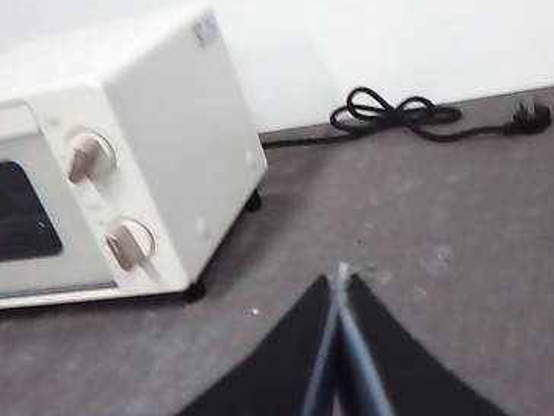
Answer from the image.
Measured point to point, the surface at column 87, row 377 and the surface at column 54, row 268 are 97 millimeters apart.
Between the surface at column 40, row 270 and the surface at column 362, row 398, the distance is 537 millimeters.
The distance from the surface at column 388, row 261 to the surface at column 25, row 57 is 374 millimeters.
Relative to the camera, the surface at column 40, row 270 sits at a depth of 591 millimeters.
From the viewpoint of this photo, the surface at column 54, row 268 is 585 millimeters away.
